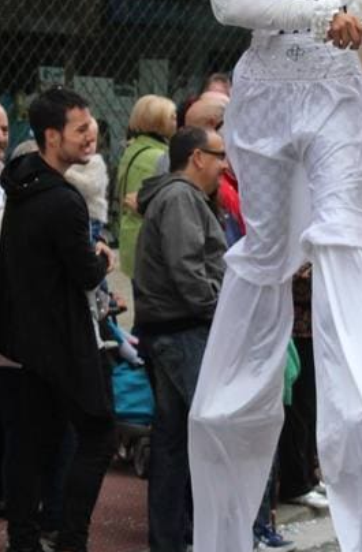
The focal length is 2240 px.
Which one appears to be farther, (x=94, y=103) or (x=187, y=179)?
(x=94, y=103)

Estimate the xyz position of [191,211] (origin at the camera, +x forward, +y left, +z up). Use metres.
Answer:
(8.55, -0.04, 0.25)

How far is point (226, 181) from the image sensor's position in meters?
9.81

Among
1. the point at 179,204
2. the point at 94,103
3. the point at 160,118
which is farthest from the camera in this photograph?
the point at 94,103

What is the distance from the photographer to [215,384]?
6.04 meters

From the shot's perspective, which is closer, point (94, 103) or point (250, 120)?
point (250, 120)

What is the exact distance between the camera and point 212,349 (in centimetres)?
602

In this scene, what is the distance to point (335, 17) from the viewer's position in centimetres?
555

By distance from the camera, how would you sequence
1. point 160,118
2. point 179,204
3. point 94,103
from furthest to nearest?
point 94,103, point 160,118, point 179,204

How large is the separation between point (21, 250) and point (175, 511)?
141 centimetres

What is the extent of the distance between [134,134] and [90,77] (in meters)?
4.95

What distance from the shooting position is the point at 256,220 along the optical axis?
19.3ft

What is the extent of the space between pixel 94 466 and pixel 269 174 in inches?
89.9

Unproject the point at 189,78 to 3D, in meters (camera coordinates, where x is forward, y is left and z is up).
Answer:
(16.95, -0.06, 1.50)

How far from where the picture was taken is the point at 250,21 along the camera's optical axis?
5.73m

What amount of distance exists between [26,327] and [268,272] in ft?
6.78

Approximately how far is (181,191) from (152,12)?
8059 millimetres

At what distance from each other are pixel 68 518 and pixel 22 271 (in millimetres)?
895

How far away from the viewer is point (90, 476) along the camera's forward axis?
7842mm

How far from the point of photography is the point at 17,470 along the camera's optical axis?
809 centimetres

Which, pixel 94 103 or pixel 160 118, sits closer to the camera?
pixel 160 118

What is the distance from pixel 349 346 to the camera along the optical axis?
5565 millimetres

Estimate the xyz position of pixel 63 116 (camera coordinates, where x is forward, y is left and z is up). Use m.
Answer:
(7.78, 0.41, 0.55)
